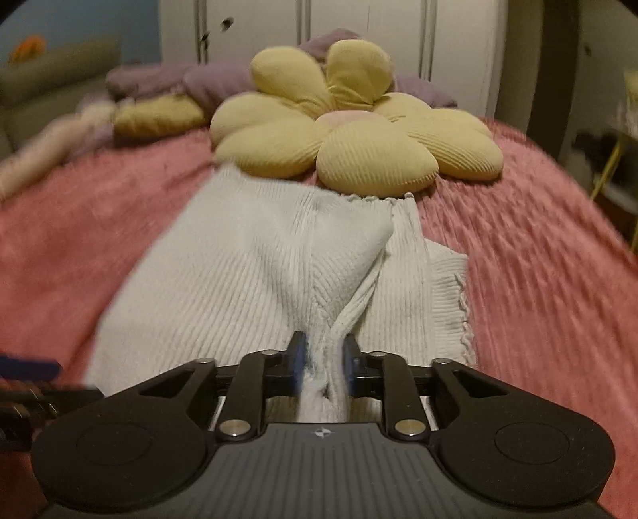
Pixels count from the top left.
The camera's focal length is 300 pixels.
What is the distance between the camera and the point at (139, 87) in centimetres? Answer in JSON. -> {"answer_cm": 73.9}
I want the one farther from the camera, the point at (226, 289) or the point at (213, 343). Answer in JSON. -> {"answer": "point at (226, 289)"}
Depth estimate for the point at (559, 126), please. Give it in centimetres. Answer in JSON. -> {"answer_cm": 204.4}
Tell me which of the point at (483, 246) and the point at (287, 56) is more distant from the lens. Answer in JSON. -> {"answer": "point at (287, 56)"}
